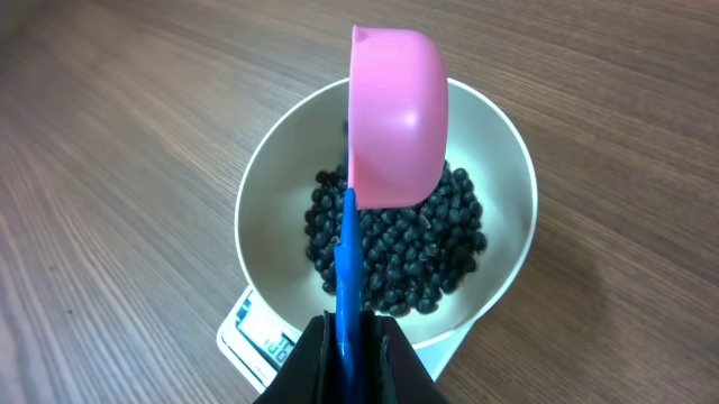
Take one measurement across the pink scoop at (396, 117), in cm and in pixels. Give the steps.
Actual size ≈ 3.5 cm
Edge pixels: (348, 117), (447, 117)
Apparent size = 447 - 348 = 99 px
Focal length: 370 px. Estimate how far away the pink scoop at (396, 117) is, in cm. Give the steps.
Distance = focal length × actual size / apparent size = 370 × 3.5 / 99 = 13.1 cm
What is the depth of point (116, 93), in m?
0.476
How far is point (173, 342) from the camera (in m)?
0.314
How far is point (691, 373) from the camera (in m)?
0.214
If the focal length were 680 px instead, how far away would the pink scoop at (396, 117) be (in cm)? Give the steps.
Distance = focal length × actual size / apparent size = 680 × 3.5 / 99 = 24.0 cm
